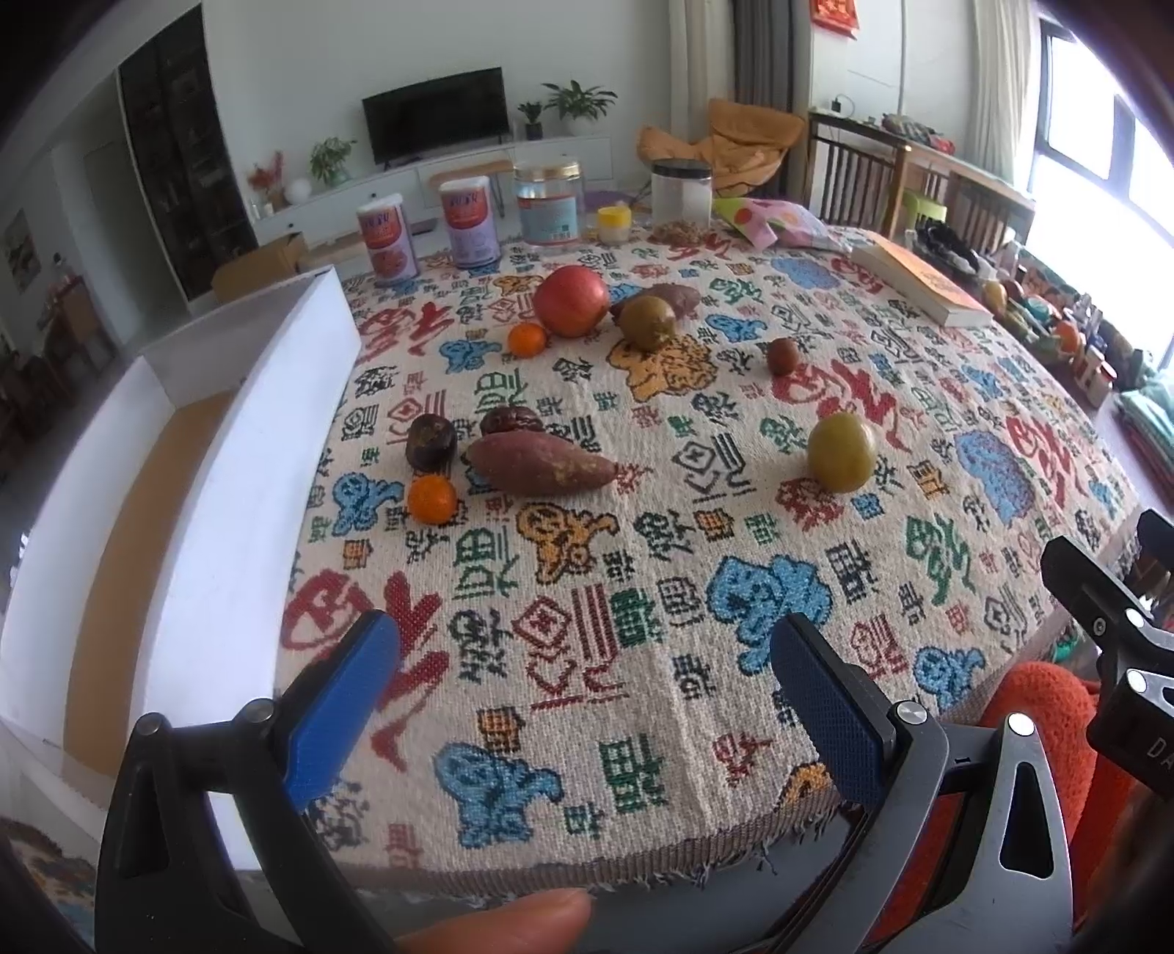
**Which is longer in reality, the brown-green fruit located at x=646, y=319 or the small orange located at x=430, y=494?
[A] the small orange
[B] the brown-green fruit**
[B] the brown-green fruit

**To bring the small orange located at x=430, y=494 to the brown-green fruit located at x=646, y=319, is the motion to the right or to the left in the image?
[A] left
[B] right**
[B] right

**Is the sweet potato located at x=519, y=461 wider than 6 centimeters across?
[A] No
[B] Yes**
[A] No

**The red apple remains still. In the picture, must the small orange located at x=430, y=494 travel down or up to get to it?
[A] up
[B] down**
[A] up

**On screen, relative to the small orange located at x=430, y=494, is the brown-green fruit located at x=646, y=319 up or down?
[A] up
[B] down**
[A] up

